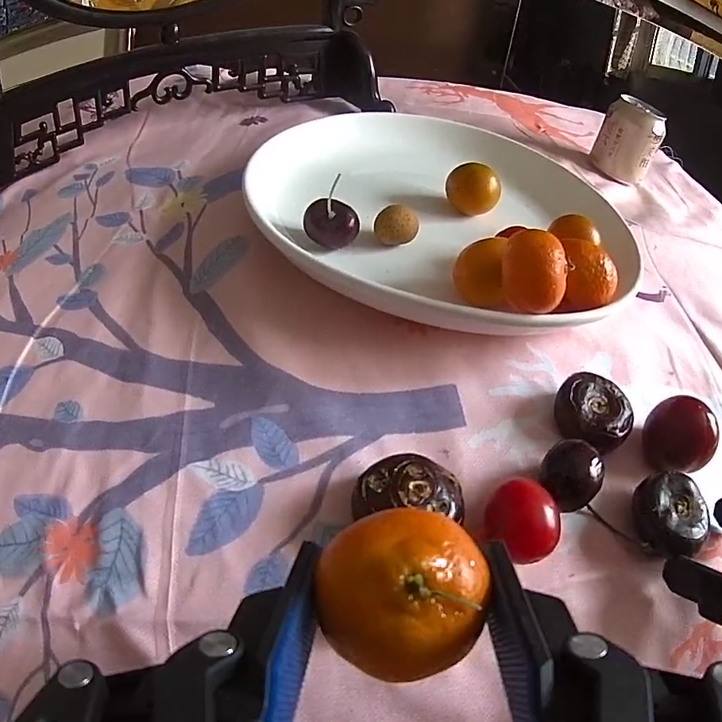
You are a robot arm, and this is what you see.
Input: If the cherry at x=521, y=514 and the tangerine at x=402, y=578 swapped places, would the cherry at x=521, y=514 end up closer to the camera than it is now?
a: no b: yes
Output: b
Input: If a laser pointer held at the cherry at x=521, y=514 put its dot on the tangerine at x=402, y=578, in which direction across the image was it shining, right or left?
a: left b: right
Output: a
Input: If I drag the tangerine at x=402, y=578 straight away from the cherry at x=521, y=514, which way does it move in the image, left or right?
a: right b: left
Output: b
